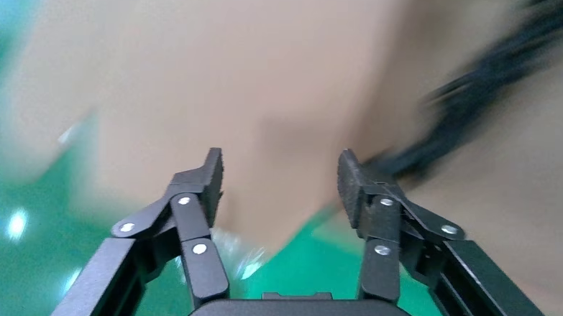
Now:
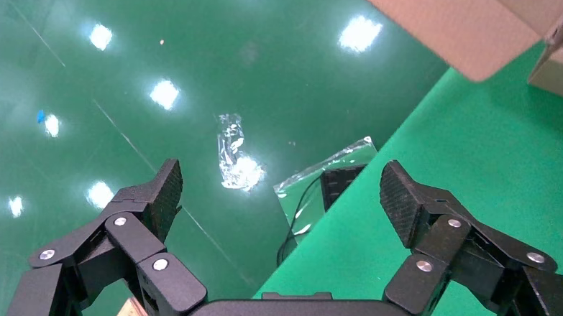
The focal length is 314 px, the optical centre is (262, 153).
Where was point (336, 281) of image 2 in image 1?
out of view
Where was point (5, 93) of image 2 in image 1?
out of view
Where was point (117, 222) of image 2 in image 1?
on the gripper
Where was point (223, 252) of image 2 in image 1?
out of view
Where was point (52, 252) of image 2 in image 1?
on the gripper
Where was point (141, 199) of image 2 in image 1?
on the gripper
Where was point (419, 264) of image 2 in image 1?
on the gripper
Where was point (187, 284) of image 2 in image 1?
on the gripper
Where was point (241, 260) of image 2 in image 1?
out of view
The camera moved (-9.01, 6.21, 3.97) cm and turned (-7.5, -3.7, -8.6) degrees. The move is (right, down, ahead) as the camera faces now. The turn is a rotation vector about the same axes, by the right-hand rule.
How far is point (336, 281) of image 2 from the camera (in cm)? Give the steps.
In image 1: out of view, so can't triangulate
Estimated depth ≈ 25.4 cm
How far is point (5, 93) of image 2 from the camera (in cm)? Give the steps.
In image 1: out of view, so can't triangulate
Estimated depth ≈ 67.3 cm
